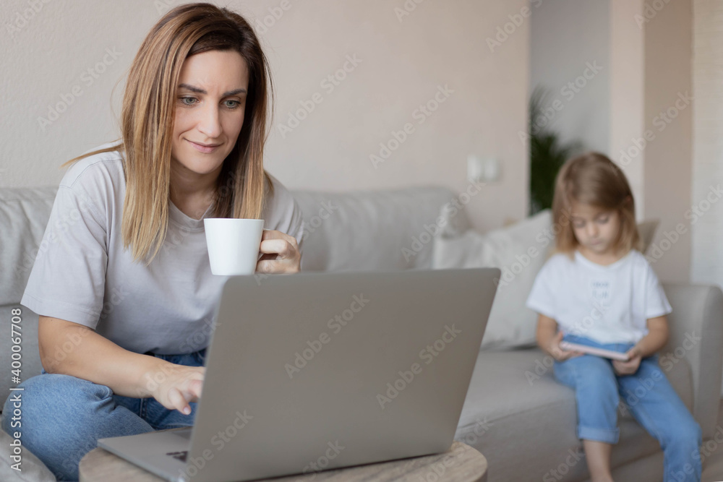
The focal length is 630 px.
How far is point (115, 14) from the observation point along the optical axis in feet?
5.16

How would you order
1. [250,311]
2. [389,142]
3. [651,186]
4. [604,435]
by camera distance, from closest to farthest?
[250,311]
[604,435]
[389,142]
[651,186]

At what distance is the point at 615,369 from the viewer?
5.54ft

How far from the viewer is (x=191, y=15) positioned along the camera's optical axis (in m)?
1.05

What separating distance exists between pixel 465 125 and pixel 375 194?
67 cm

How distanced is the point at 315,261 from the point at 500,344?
67 centimetres

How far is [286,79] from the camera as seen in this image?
6.31 ft

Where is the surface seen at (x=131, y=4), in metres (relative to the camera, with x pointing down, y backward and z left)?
(-0.60, -1.60, 0.58)

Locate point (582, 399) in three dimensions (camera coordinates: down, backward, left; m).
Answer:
(0.39, -1.57, -0.55)

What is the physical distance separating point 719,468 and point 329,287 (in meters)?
1.94

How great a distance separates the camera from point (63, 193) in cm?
103

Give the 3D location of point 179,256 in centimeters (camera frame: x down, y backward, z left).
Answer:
(3, -112, 32)

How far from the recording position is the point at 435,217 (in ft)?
6.98

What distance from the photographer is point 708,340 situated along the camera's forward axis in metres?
1.85

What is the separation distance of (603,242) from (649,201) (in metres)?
1.85

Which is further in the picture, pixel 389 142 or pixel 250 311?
pixel 389 142

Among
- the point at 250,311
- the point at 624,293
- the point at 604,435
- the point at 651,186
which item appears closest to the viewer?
the point at 250,311

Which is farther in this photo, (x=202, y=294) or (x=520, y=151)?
(x=520, y=151)

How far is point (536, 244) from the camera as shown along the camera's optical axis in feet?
6.86

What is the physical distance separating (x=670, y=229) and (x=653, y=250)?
0.15 m

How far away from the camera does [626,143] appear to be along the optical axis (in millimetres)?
3512

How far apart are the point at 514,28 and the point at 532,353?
1.43m
